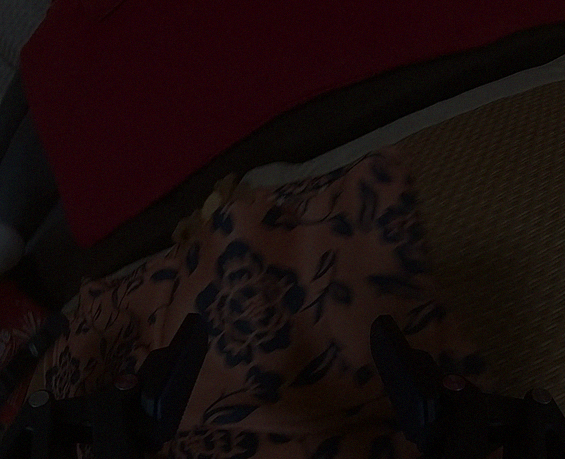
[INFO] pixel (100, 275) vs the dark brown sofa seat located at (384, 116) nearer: The dark brown sofa seat located at (384, 116)
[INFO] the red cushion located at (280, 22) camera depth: 265 mm
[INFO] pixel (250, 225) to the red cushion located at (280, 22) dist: 210 mm
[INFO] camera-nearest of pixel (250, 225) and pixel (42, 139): Pixel (250, 225)
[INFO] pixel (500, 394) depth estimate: 101 mm
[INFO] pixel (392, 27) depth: 236 mm
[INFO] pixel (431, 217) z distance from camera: 183 mm
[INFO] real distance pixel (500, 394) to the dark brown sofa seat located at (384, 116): 254 mm
